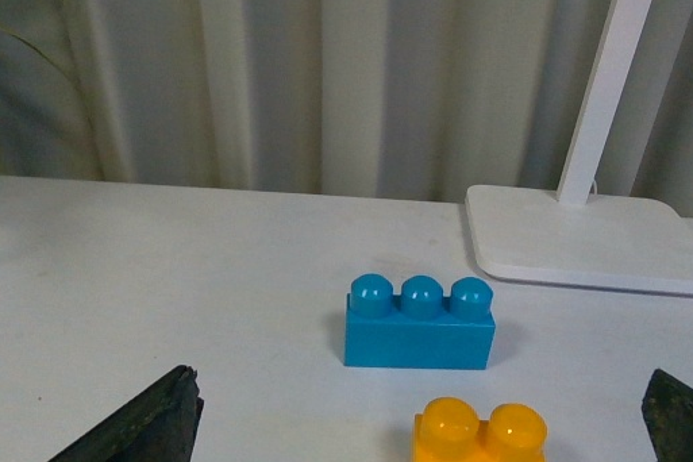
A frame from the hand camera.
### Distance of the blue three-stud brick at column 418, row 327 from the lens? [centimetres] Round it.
34 centimetres, roughly.

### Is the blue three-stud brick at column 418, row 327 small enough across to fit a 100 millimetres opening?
yes

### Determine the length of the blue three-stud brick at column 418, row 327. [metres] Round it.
Around 0.09 metres long.

